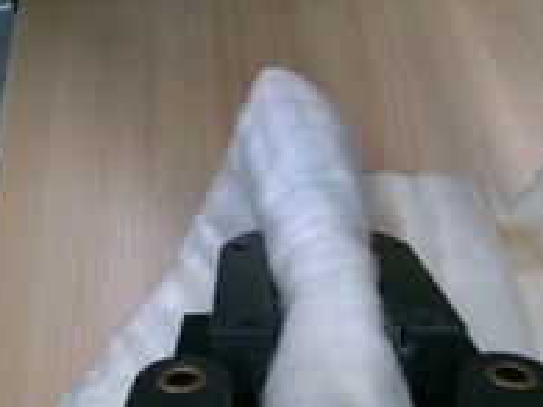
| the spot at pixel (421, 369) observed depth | 7.2 cm |
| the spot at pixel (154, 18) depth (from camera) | 24.1 cm |
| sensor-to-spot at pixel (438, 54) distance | 21.0 cm |
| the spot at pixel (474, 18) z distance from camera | 21.7 cm |
